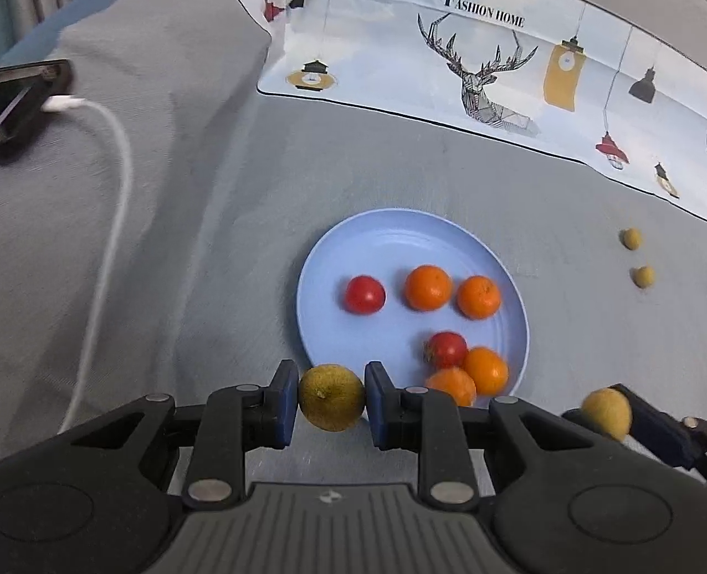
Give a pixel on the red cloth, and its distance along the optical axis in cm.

not in the image

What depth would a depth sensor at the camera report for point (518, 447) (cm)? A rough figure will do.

7 cm

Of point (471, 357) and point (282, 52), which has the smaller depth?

point (471, 357)

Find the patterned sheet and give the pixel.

(512, 67)

